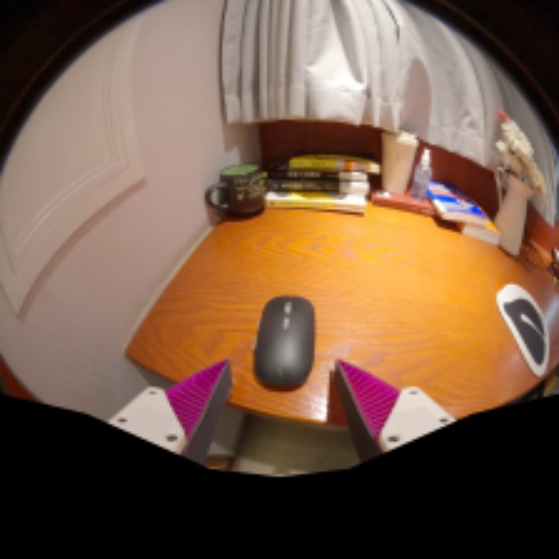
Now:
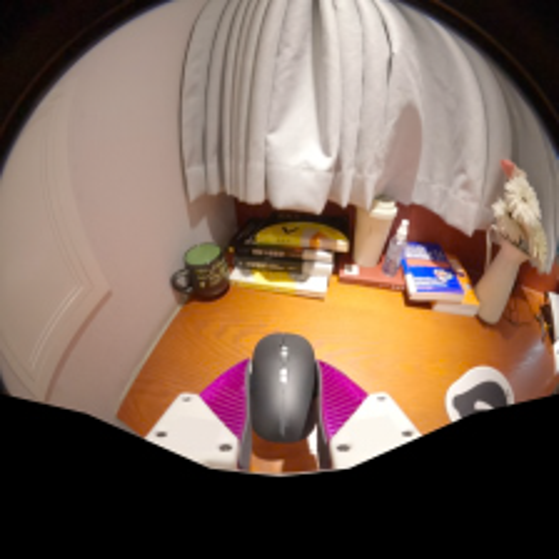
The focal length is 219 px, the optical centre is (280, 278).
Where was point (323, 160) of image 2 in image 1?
[357, 85]
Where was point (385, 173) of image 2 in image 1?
[406, 107]
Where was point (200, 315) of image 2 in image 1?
[236, 231]
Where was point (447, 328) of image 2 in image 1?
[478, 248]
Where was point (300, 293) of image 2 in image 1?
[340, 208]
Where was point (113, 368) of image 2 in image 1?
[132, 279]
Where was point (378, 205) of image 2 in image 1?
[402, 134]
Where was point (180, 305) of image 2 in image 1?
[212, 226]
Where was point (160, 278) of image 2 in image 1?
[195, 188]
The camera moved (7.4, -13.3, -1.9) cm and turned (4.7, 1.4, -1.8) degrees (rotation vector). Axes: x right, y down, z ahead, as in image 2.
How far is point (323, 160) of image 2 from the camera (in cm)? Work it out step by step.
Same point in image 1: (357, 85)
Lens distortion: too large to triangulate
Depth ≈ 28.8 cm
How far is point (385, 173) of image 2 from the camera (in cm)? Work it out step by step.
Same point in image 1: (406, 107)
Lens distortion: too large to triangulate
Depth ≈ 33.7 cm
